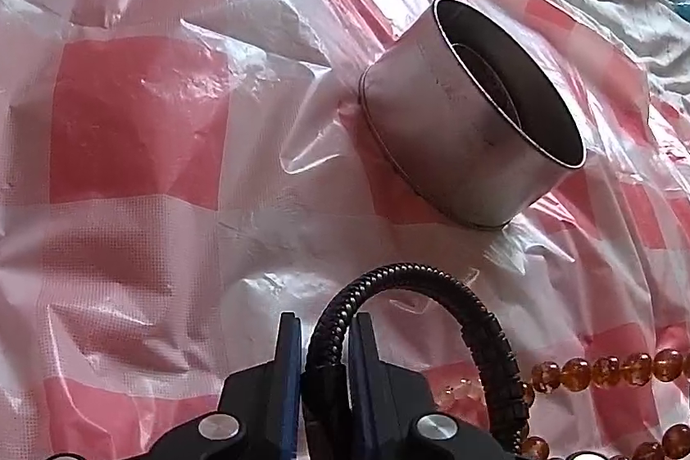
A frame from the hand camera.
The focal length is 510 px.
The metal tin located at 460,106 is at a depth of 7 inches.
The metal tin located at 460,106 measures 3 inches across.
